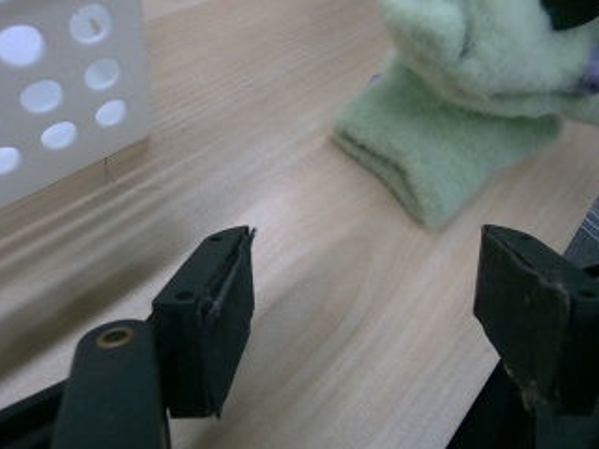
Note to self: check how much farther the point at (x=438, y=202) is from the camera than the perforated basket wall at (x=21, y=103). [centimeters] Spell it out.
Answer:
Five centimetres
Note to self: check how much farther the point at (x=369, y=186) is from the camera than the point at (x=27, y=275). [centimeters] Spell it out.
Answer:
Four centimetres
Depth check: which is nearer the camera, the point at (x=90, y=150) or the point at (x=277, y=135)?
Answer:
The point at (x=90, y=150)
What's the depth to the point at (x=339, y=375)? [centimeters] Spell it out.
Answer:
Twelve centimetres
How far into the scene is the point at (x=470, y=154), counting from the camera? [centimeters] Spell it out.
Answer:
Sixteen centimetres
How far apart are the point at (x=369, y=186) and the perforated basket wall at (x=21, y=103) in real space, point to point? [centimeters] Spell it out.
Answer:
Eleven centimetres
